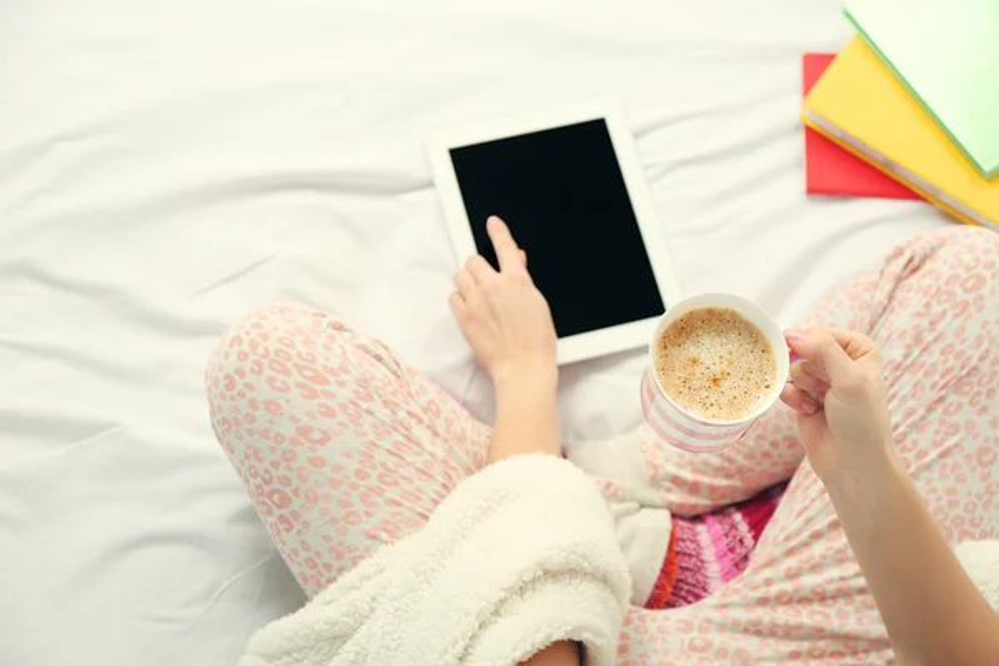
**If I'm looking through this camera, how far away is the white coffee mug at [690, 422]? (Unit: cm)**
95 centimetres

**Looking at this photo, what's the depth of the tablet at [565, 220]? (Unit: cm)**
122 centimetres

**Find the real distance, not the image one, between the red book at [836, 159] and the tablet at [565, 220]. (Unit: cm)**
26 centimetres

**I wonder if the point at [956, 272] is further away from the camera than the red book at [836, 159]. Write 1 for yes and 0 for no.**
0

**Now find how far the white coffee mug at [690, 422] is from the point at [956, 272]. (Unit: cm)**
29 centimetres

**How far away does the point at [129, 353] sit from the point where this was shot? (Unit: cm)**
116 centimetres

